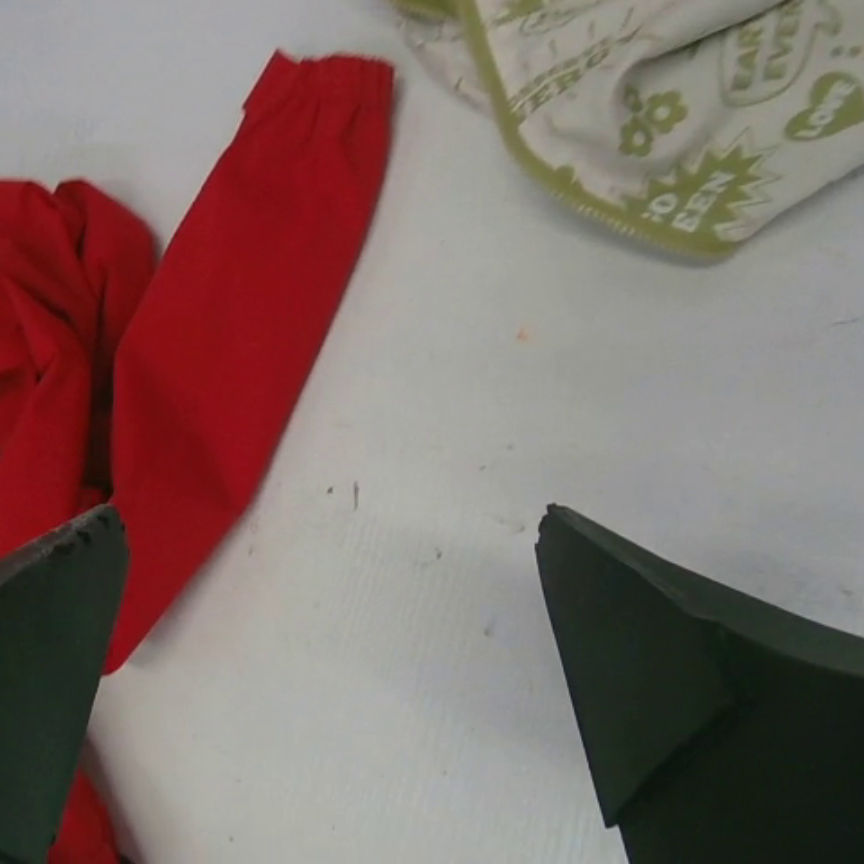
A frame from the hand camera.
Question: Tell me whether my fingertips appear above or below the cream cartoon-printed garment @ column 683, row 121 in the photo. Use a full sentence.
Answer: The fingertips appear below the cream cartoon-printed garment @ column 683, row 121 in the photo.

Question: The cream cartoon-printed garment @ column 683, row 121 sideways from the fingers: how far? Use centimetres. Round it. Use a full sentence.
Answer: I need to move sideways to line up with the cream cartoon-printed garment @ column 683, row 121, and the move is 14 cm to the right.

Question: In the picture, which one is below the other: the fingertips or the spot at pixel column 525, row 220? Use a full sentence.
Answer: In the picture, the fingertips are below the spot at pixel column 525, row 220.

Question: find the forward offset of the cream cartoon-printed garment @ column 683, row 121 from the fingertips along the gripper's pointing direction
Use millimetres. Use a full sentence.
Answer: Projected onto the approach axis, the distance from the fingertips to the cream cartoon-printed garment @ column 683, row 121 comes to 204 mm.

